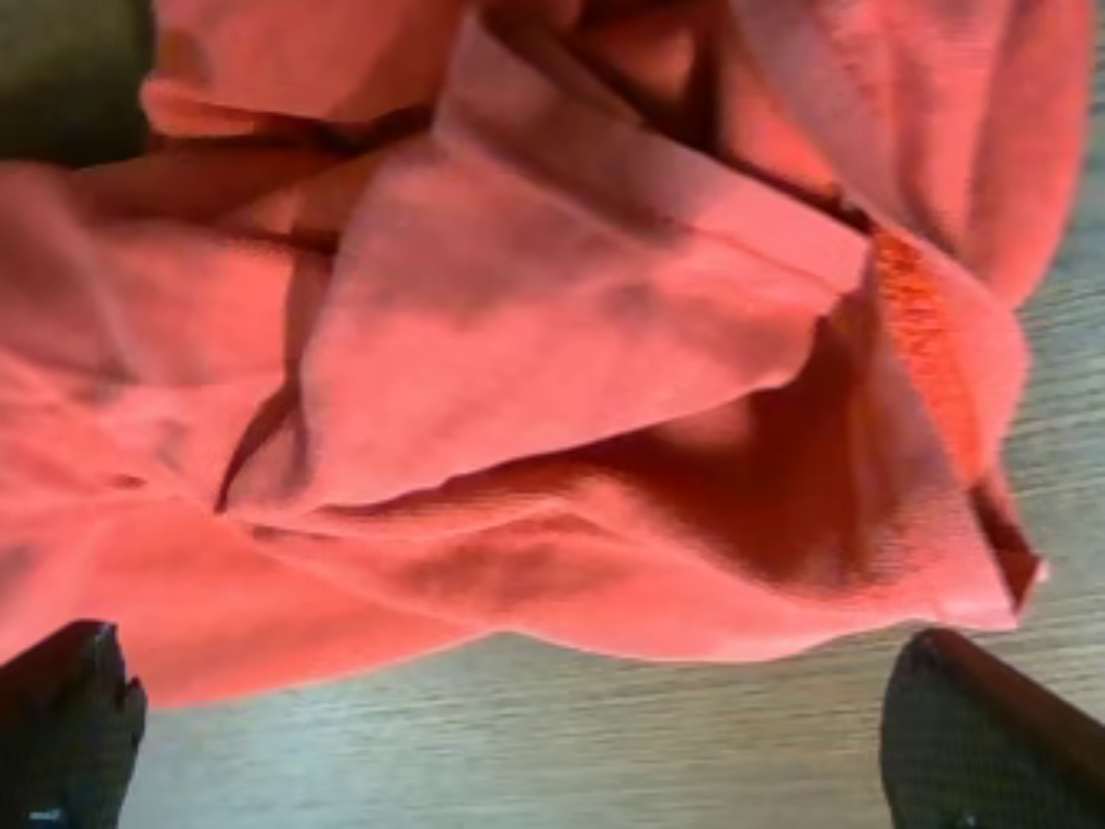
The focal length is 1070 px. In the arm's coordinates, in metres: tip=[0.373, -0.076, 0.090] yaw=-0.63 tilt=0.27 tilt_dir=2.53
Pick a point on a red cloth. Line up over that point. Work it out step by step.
Red cloth: pixel (511, 343)
Spot straight below the gripper: (633, 349)
Error right in the picture: about -0.017 m
Error up in the picture: about -0.002 m
Picture right, in the arm's axes = (cos(yaw), sin(yaw)) = (cos(-0.63), sin(-0.63)) = (0.808, -0.589)
Picture up, in the arm's axes = (-sin(yaw), cos(yaw)) = (0.589, 0.808)
Move = error right * picture right + error up * picture up = -0.017 * (0.808, -0.589) + (-0.002) * (0.589, 0.808) = (-0.015, 0.008) m
Target = tip + move = (0.373, -0.076) + (-0.015, 0.008) = (0.358, -0.068) m
Distance to move = sqrt((-0.015)^2 + 0.008^2) = 0.017 m
Lined up before moving (within 0.02 m)? 0.017 < 0.02, so yes
